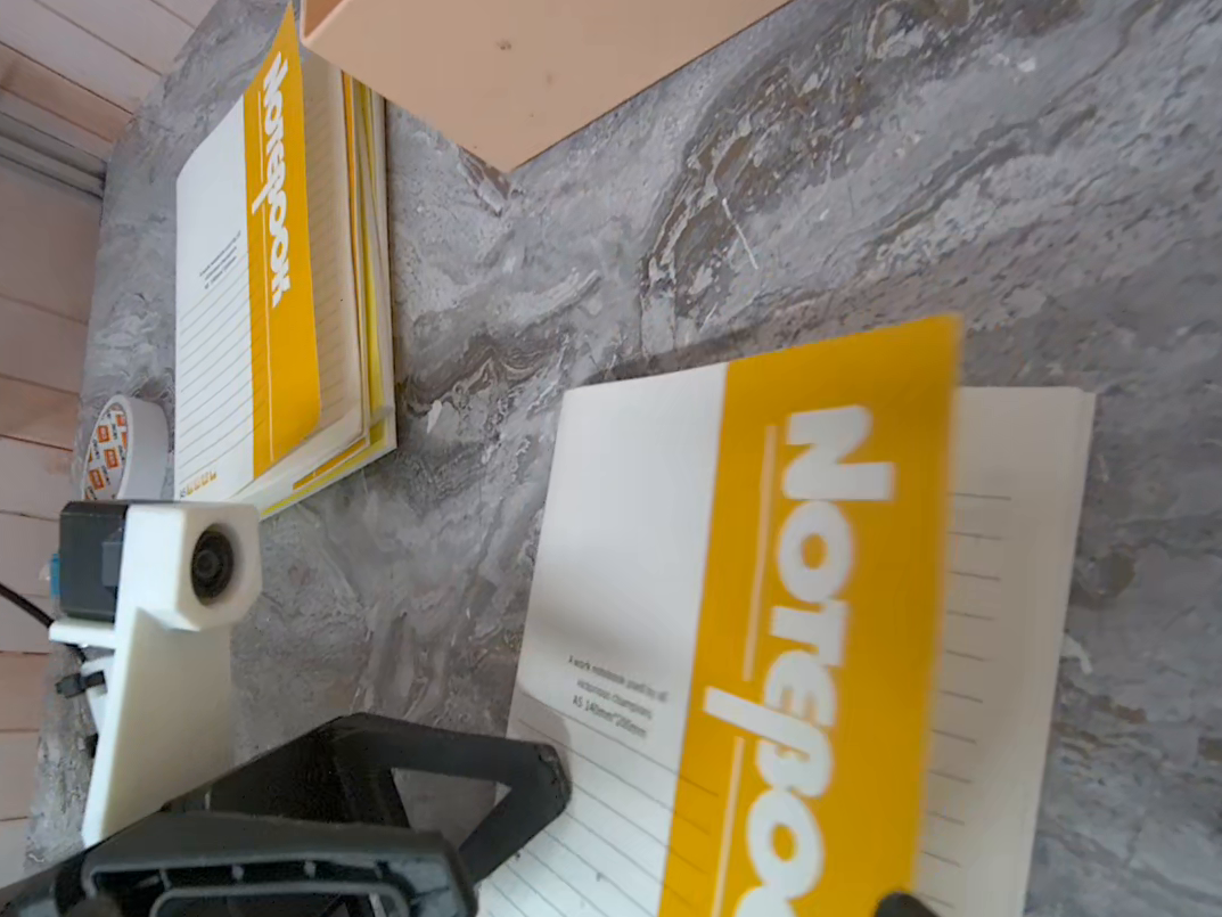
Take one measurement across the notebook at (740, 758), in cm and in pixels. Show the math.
True size ≈ 14.7 cm
Edges: (511, 721), (1037, 807)
Size in the image = √((1037 − 511)² + (807 − 721)²) = 533 px
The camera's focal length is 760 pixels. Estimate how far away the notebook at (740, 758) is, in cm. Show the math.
Distance = focal length × true size ÷ size in the image = 760 × 14.7 ÷ 533 = 21.0 cm
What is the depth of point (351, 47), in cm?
23.7
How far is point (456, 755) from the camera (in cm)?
22.1
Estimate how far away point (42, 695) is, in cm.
63.4
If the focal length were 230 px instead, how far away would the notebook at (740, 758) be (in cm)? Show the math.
Distance = focal length × true size ÷ size in the image = 230 × 14.7 ÷ 533 = 6.3 cm
